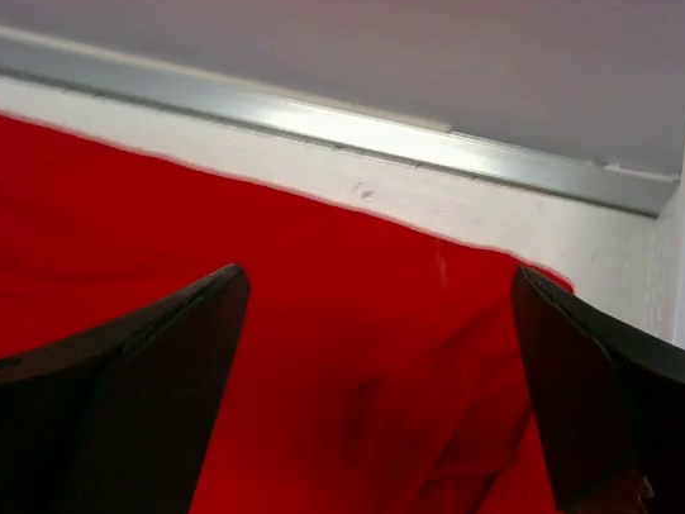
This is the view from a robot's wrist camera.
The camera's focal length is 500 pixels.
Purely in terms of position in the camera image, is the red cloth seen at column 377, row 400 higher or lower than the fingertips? lower
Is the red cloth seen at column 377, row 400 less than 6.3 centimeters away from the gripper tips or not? no
